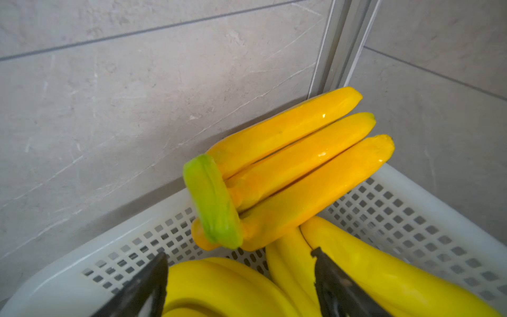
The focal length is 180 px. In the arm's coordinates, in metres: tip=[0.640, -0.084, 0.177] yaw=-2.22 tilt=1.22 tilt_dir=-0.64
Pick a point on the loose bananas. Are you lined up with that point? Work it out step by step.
Loose bananas: pixel (219, 285)
Going straight down, the gripper lands at: (247, 287)
Offset right in the image ≈ -0.023 m
Offset up in the image ≈ 0.000 m
Image right, in the arm's axes = (cos(yaw), sin(yaw)) = (cos(-2.22), sin(-2.22)) = (-0.605, -0.797)
Image up, in the arm's axes = (-sin(yaw), cos(yaw)) = (0.797, -0.605)
Move = offset right × image right + offset up × image up = -0.023 × (-0.605, -0.797) + 0.000 × (0.797, -0.605) = (0.014, 0.018) m
Target = tip + move = (0.640, -0.084) + (0.014, 0.018) = (0.654, -0.066) m
Distance to move = √(0.014² + 0.018²) = 0.023 m
Lined up (within 0.02 m)? 0.023 ≥ 0.02, so no
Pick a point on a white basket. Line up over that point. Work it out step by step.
White basket: pixel (411, 203)
Going straight down, the gripper lands at: (247, 287)
Offset right in the image ≈ 0.166 m
Offset up in the image ≈ 0.066 m
Image right, in the arm's axes = (cos(yaw), sin(yaw)) = (cos(-2.22), sin(-2.22)) = (-0.605, -0.797)
Image up, in the arm's axes = (-sin(yaw), cos(yaw)) = (0.797, -0.605)
Move = offset right × image right + offset up × image up = 0.166 × (-0.605, -0.797) + 0.066 × (0.797, -0.605) = (-0.048, -0.172) m
Target = tip + move = (0.640, -0.084) + (-0.048, -0.172) = (0.592, -0.256) m
Distance to move = √((-0.048)² + (-0.172)²) = 0.179 m
Already lined up (within 0.02 m)? 0.179 ≥ 0.02, so no
